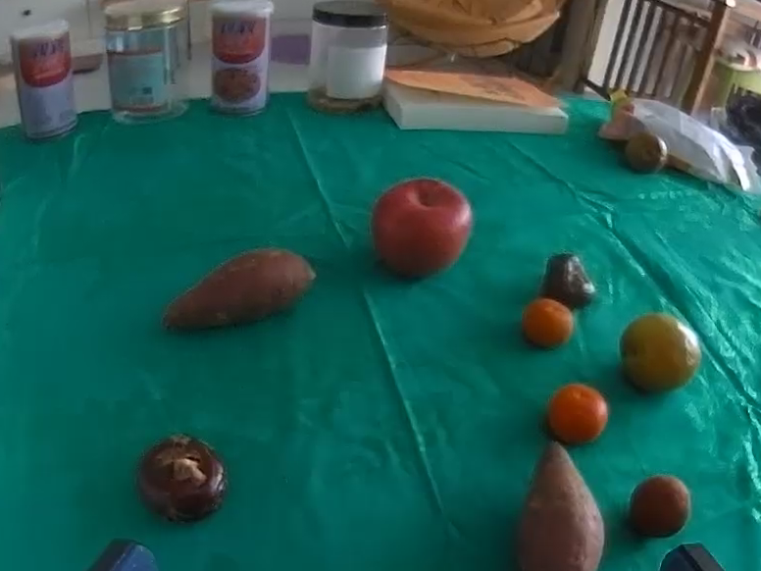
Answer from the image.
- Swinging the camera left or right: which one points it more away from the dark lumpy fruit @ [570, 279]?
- Left.
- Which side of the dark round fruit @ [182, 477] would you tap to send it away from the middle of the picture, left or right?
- Right.
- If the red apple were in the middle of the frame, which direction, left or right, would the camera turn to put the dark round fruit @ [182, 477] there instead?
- Left.
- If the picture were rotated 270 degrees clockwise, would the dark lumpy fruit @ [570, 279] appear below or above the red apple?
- Above.
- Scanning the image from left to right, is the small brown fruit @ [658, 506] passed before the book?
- No.
